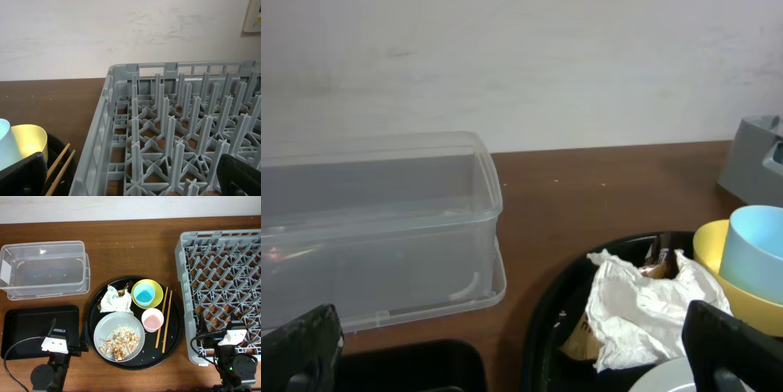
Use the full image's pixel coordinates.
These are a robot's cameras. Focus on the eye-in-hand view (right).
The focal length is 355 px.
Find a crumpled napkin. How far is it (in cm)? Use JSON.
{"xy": [639, 305], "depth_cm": 26.1}
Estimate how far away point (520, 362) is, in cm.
27.8
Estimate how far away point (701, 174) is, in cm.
57.9
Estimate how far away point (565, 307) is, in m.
0.322
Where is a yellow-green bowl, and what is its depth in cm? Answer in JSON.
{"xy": [769, 310], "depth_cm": 27.0}
